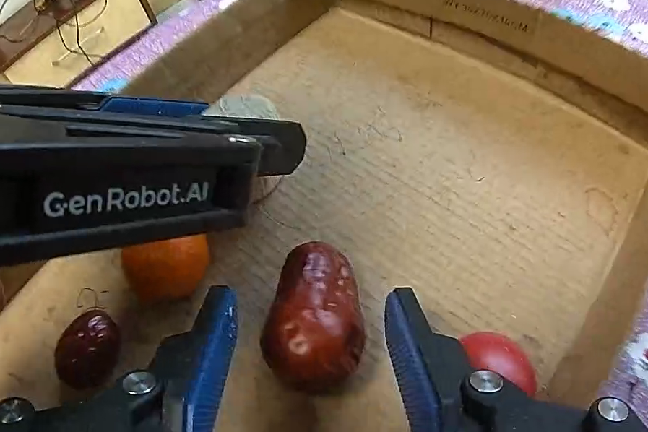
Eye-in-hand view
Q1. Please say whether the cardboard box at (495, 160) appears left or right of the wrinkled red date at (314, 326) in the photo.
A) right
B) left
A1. A

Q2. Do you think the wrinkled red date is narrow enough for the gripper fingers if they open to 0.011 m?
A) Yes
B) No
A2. B

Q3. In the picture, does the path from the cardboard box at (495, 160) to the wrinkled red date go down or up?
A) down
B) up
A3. A

